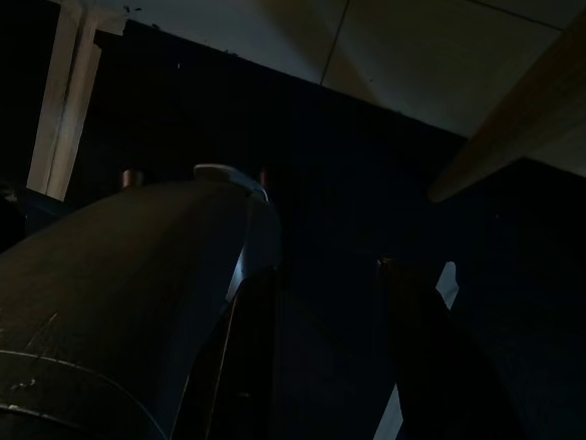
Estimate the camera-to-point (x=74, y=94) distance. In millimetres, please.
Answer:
around 630 millimetres
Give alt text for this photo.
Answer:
Black gripper fingers over a dark surface beside a large rounded object in dim light.
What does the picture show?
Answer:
A very dim view past two black gripper fingers shows a large rounded dark object on the left, a dark surface with pale strips, a wooden pole-like piece at the upper right and a paler surface with thin lines at the top.
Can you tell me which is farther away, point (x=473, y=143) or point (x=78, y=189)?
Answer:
point (x=78, y=189)
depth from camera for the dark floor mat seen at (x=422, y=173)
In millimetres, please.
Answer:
around 611 millimetres
